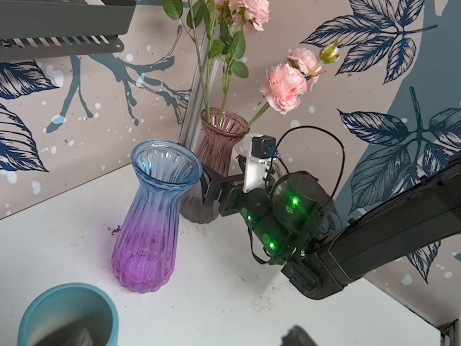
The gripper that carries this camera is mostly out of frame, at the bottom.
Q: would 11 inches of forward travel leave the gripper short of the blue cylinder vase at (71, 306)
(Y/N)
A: N
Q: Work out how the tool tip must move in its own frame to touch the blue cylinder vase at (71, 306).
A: Left 3.7 inches, down 5.4 inches and forward 5.0 inches
